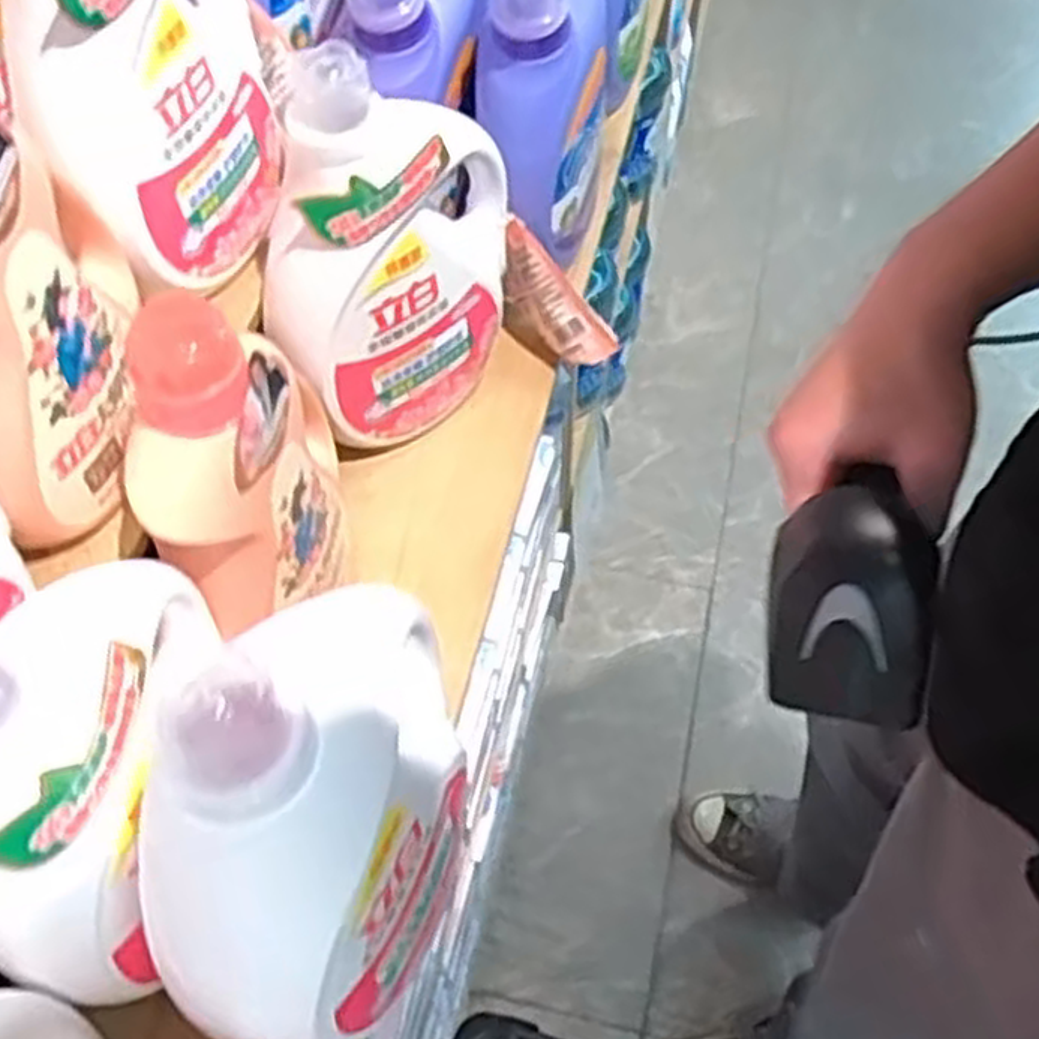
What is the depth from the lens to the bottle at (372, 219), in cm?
77.8
